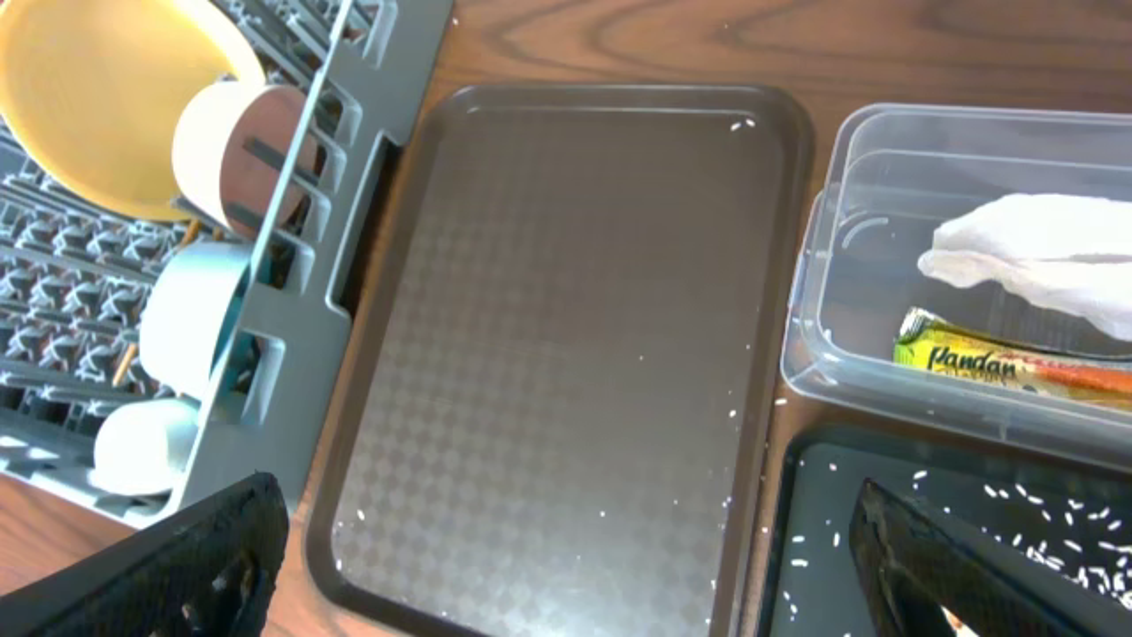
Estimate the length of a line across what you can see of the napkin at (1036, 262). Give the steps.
True size ≈ 5.6 cm
Endpoints: (1024, 300), (1058, 195)
Size in the image = √((1058 − 1024)² + (300 − 195)²) = 110 px
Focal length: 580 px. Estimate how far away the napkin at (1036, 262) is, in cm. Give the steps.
Depth = focal length × true size / size in the image = 580 × 5.6 / 110 = 29.5 cm
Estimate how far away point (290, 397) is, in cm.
41.5
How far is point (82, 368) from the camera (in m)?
0.514
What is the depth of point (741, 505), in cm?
33.9
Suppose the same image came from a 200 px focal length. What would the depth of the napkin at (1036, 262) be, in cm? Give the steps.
Depth = focal length × true size / size in the image = 200 × 5.6 / 110 = 10.2 cm
